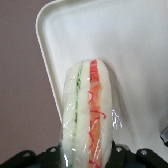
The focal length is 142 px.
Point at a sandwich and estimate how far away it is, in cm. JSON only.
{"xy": [85, 124], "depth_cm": 12.9}
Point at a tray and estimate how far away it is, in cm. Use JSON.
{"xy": [144, 62], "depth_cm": 20.1}
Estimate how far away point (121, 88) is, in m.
0.21
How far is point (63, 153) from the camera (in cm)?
11.4
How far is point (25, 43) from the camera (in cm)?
21.7
